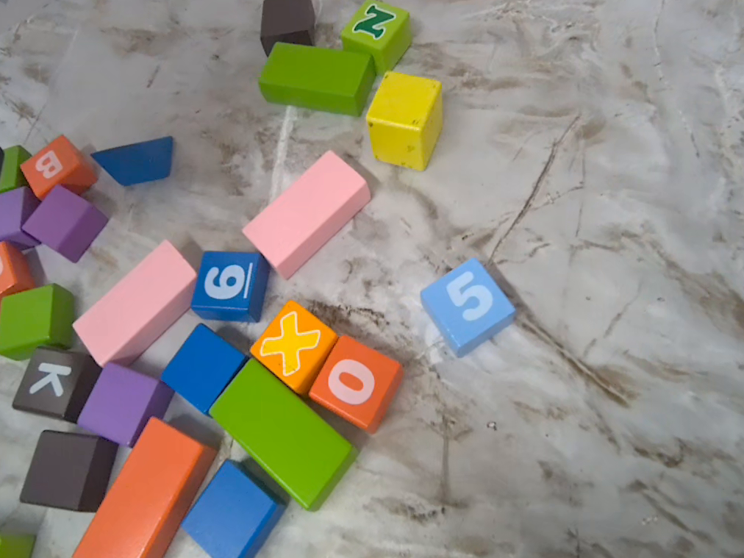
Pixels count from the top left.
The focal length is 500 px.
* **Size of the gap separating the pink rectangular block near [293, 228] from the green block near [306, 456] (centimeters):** 4.1
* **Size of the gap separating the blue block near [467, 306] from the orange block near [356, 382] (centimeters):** 2.2
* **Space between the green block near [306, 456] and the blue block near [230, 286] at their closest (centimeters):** 2.3
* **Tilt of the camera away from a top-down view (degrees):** 28
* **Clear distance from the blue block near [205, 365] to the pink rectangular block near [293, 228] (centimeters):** 3.9
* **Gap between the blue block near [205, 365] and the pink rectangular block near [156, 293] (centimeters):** 1.6
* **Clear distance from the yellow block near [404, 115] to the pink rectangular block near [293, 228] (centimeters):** 1.7
